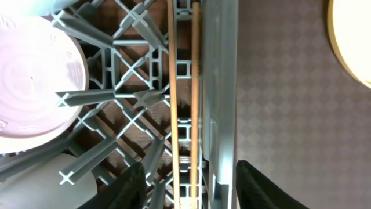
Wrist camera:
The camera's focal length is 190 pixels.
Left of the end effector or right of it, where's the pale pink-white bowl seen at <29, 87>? left
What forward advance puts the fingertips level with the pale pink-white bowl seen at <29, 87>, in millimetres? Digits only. 42
